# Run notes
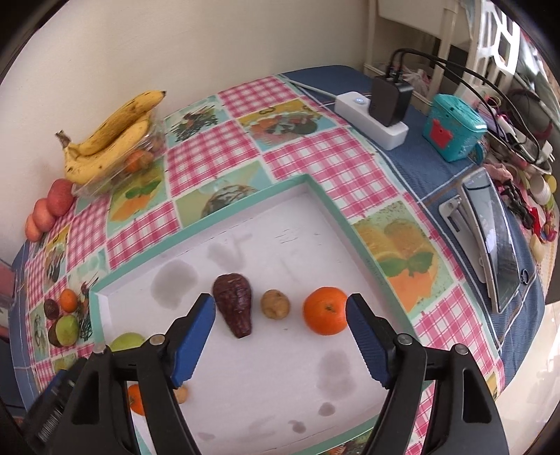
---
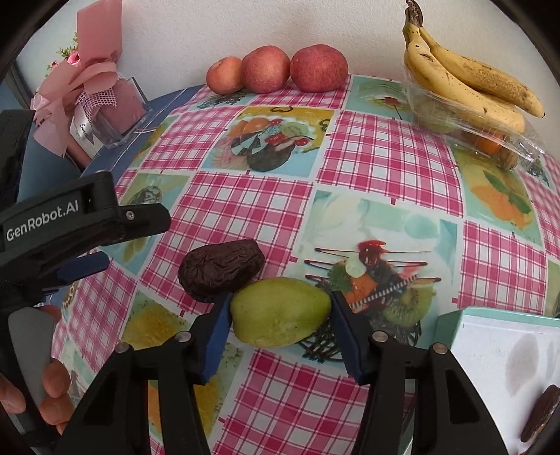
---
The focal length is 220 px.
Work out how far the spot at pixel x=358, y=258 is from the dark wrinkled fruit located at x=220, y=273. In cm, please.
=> 8.3 cm
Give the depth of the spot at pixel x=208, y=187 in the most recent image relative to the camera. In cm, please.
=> 18.1 cm
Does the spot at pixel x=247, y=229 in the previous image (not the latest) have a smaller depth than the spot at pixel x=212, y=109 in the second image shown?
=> yes
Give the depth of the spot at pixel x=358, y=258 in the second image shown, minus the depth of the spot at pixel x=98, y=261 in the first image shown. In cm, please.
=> -8.7 cm
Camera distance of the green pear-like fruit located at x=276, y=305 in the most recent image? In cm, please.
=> 9.4 cm
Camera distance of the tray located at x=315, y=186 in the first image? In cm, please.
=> 19.5 cm
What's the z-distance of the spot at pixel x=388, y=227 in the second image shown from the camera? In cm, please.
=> 12.8 cm
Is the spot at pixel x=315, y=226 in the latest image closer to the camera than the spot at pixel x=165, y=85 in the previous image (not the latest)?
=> yes
